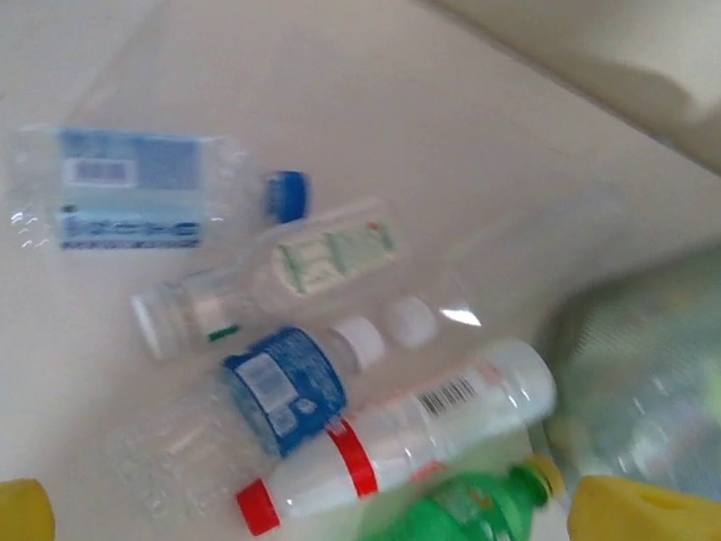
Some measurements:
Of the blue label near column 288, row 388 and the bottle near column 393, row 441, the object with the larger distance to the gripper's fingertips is the bottle.
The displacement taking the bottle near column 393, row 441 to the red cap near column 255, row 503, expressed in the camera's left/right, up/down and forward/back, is 78 mm left, 32 mm down and 10 mm back.
